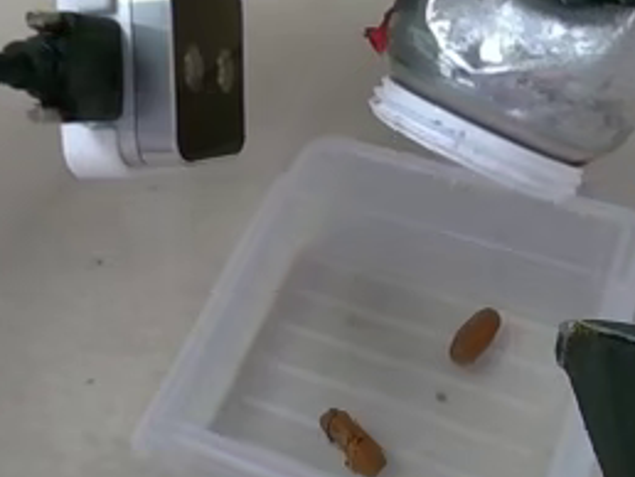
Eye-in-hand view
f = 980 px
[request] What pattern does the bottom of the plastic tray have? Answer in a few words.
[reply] Parallel raised ridges
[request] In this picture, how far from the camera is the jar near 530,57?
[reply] 16.4 cm
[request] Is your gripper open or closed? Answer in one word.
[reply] Open
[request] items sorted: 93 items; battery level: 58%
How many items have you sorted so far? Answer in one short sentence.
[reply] I have sorted 93 items so far.
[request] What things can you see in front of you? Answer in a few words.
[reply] Clear plastic tray, two brown objects, jar, camera-like device
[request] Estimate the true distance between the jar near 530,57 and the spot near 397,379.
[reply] 13.1 cm
